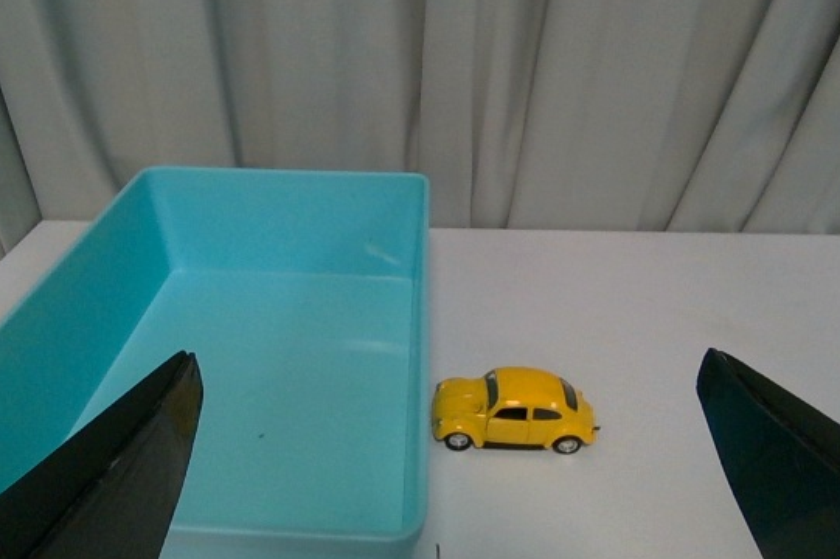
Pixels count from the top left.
Question: Do we move right or left to line up with the blue box near 278,174?
(a) right (b) left
Answer: (b)

Question: What's the approach distance from the fingertips to the blue box near 278,174?
(a) 39 cm (b) 18 cm (c) 85 cm
Answer: (a)

